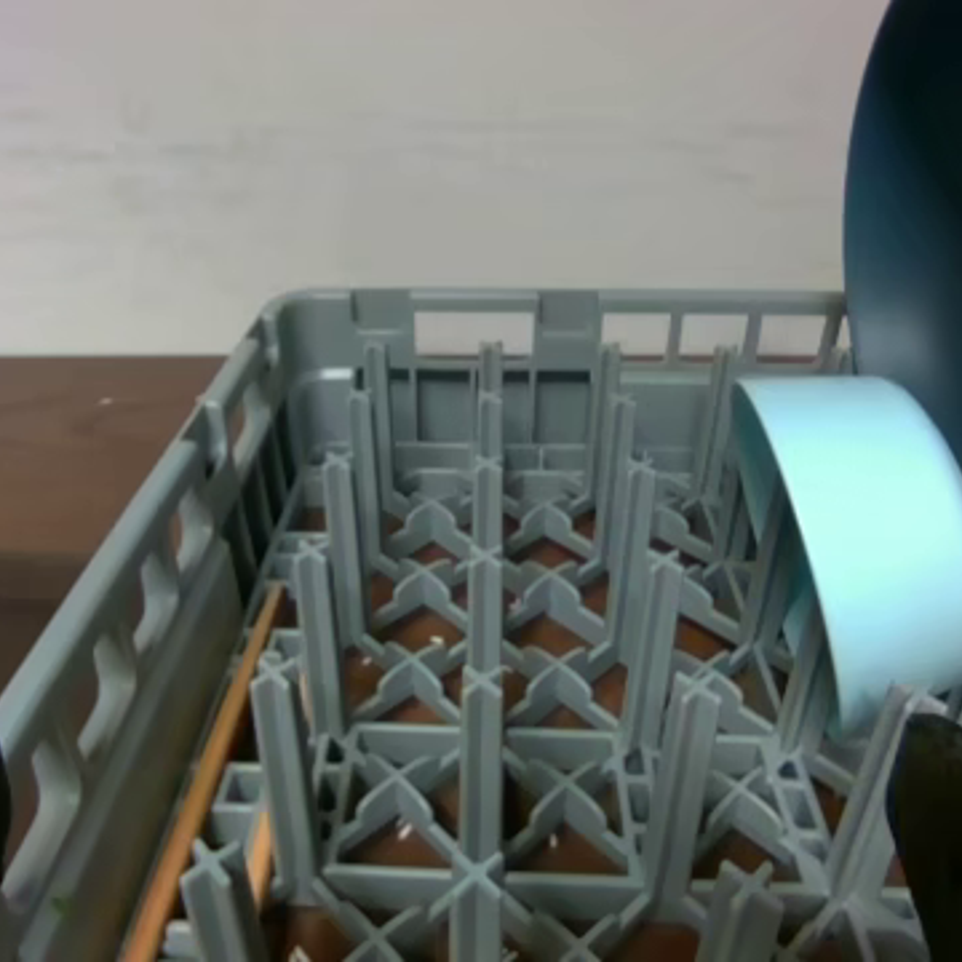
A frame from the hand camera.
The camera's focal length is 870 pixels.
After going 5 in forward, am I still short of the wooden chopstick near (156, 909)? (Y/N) N
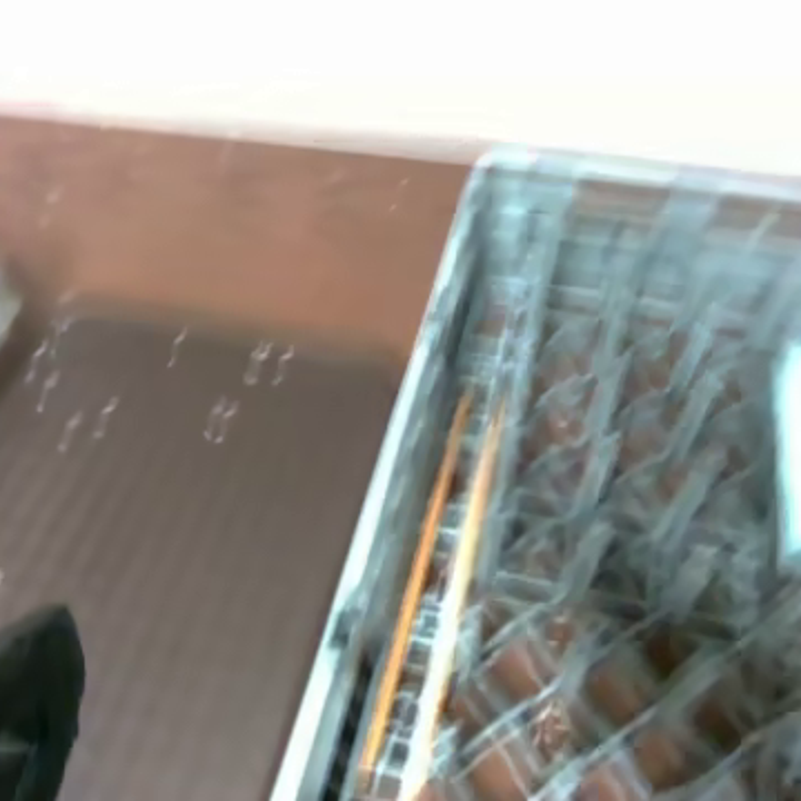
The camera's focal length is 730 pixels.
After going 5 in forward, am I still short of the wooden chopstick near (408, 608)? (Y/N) Y
